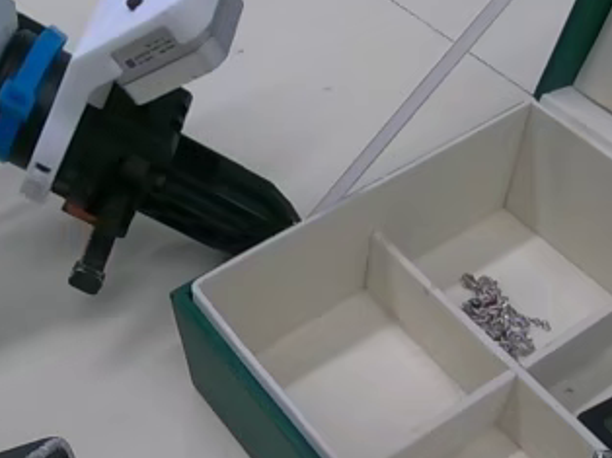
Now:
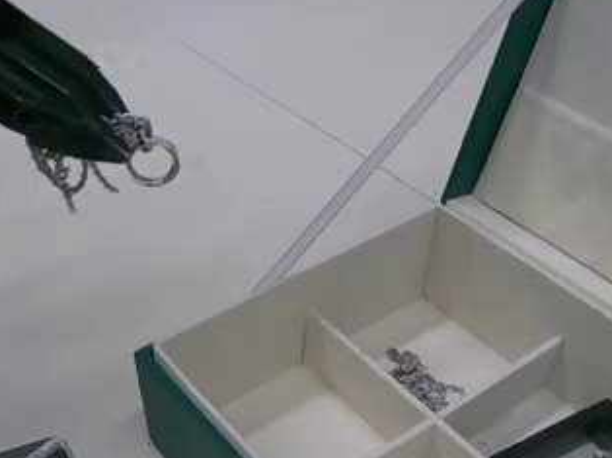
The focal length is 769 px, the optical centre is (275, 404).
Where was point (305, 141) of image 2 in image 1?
[372, 13]
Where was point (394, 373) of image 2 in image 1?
[470, 306]
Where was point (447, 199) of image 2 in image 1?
[542, 93]
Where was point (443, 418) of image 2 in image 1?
[526, 368]
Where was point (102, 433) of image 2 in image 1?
[139, 371]
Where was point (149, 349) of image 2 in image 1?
[187, 289]
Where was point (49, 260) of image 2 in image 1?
hidden
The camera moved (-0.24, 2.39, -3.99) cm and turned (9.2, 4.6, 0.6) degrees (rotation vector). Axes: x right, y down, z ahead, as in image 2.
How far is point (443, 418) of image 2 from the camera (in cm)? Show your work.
In image 1: (526, 368)
Lens distortion: small
Corrected for the turn = (526, 368) rotated by (-9.2, -4.6, -0.6) degrees = (461, 489)
Shift in y = 489 - 418 = 71 px
Pixels from centre = 489 - 404 = 85 px
Depth = (focal length * move down - pixels from centre * move ahead) / shift = (769 * 2.39 - 85 * (-3.99)) / 71 = (1837.91 - (-339.15)) / 71 = 2177.06 / 71 = 30.7 cm
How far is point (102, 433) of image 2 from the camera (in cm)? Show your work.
In image 1: (139, 371)
Lens distortion: small
Corrected for the turn = (139, 371) rotated by (-9.2, -4.6, -0.6) degrees = (73, 497)
Shift in y = 497 - 433 = 64 px
Pixels from centre = 497 - 404 = 93 px
Depth = (focal length * move down - pixels from centre * move ahead) / shift = (769 * 2.39 - 93 * (-3.99)) / 64 = (1837.91 - (-371.07)) / 64 = 2208.98 / 64 = 34.5 cm
